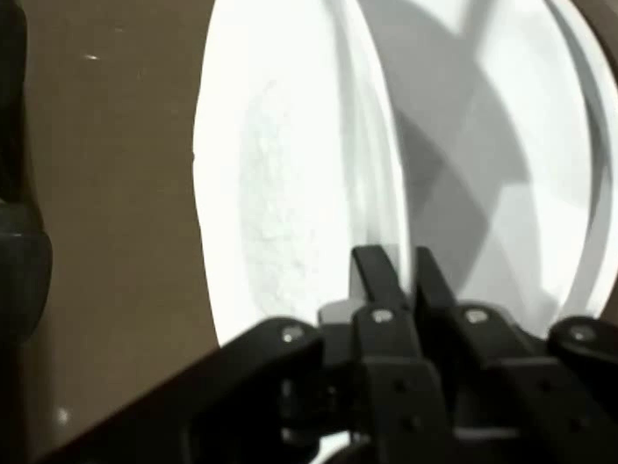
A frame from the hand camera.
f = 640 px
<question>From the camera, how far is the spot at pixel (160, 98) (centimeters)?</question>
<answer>41.3 centimeters</answer>
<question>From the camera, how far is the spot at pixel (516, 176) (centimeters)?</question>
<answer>22.1 centimeters</answer>
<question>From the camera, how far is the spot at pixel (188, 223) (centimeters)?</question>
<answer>40.6 centimeters</answer>
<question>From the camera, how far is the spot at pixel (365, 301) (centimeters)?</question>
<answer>14.5 centimeters</answer>
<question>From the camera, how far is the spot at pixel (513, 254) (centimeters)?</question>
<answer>22.5 centimeters</answer>
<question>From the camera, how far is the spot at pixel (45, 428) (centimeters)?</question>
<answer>58.8 centimeters</answer>
